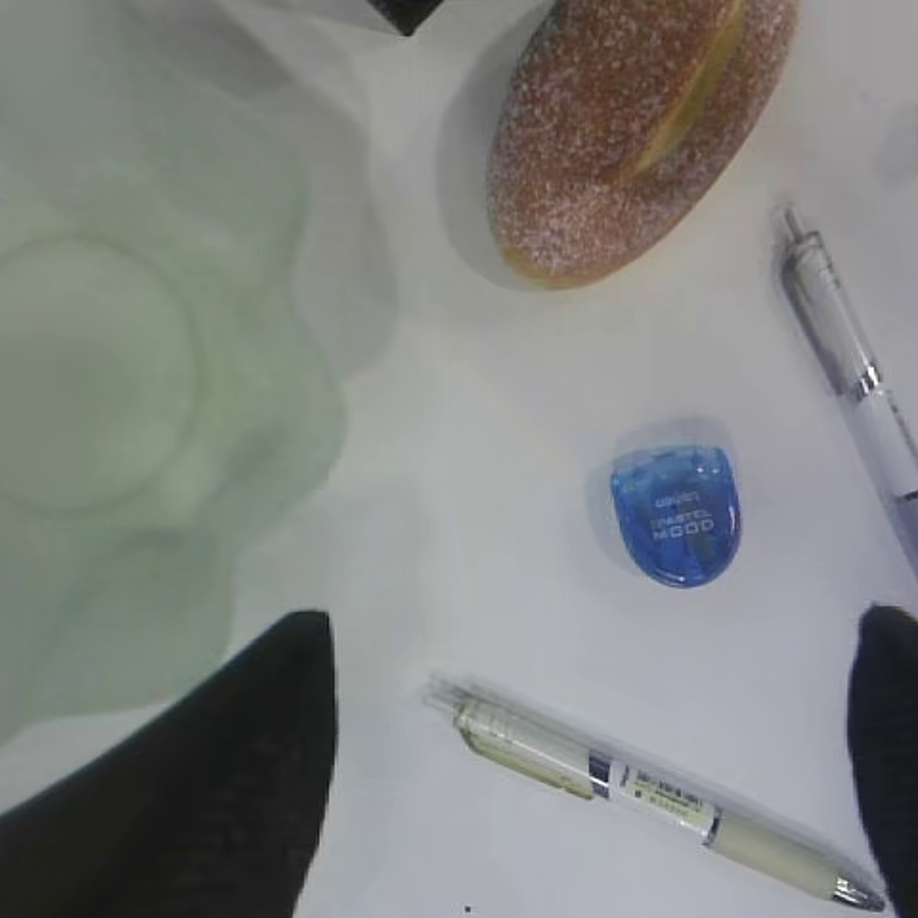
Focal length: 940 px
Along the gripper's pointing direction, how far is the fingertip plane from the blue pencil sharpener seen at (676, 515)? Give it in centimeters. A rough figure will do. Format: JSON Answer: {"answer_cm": 14}
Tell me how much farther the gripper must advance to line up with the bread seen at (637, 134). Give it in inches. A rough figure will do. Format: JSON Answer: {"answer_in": 6}
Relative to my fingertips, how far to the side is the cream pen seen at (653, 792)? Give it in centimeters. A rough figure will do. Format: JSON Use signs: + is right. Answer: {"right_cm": 2}
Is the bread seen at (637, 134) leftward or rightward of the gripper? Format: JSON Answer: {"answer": "right"}
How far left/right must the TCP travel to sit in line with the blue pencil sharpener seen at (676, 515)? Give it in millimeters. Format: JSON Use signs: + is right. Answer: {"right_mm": 26}
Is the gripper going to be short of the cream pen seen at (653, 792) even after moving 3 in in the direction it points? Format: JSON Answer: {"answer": true}
